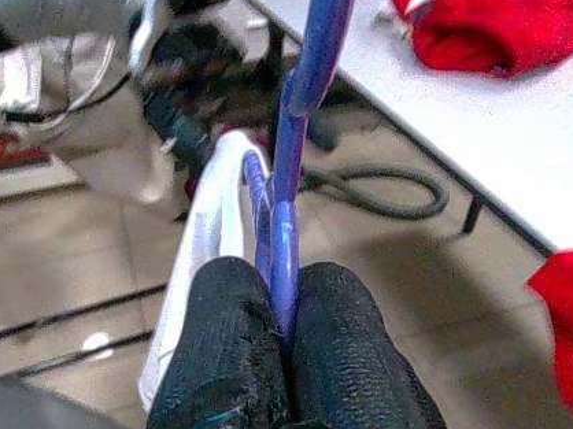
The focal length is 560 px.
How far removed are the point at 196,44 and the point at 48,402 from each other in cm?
31.0

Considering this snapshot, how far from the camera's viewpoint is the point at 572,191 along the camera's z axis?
49.1cm

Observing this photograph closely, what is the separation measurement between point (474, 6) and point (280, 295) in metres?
0.687

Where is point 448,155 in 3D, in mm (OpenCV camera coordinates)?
(150, -54, 539)

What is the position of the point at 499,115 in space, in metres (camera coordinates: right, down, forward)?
(0.221, -0.102, 0.613)

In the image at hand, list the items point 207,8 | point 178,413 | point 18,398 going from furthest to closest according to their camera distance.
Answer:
point 18,398 → point 207,8 → point 178,413

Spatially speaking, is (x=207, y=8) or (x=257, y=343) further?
(x=207, y=8)

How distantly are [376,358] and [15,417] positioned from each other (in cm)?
42.7

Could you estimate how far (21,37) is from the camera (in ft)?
1.203

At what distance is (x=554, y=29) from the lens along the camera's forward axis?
27.69 inches

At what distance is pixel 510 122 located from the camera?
0.600 meters

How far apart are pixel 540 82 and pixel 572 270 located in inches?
13.78

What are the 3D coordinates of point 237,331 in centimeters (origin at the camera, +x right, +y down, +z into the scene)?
(-0.6, 1.5, 6.9)

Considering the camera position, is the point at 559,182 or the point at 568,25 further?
the point at 568,25

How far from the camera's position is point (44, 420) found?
16.41 inches

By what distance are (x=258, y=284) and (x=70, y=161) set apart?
817mm

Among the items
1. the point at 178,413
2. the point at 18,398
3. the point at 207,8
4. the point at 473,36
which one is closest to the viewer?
the point at 178,413

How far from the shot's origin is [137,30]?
0.316 metres

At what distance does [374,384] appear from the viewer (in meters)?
0.063

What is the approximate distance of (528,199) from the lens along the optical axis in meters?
0.479

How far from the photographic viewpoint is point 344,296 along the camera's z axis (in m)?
0.079

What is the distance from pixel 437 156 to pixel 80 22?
34.3 cm

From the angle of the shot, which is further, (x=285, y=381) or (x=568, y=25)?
(x=568, y=25)
